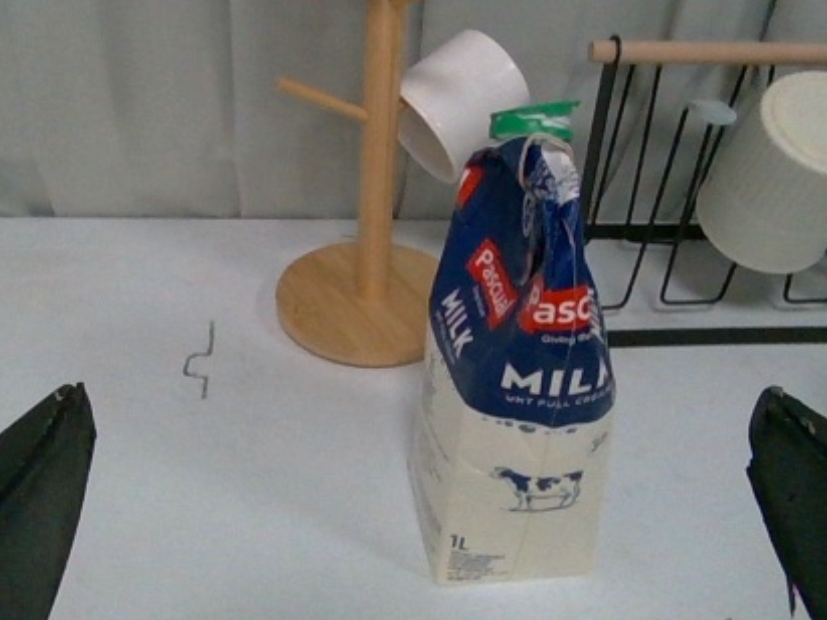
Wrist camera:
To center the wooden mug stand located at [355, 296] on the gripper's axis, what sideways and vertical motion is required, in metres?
right 0.005 metres, down 0.236 metres

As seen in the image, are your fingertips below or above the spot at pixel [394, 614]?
above

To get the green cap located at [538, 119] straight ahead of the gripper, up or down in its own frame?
down

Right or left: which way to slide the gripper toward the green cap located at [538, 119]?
right

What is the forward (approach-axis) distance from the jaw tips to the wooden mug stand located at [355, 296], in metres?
0.356 metres

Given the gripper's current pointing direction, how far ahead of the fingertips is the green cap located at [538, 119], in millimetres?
199 millimetres

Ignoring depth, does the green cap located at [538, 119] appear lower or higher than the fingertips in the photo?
higher

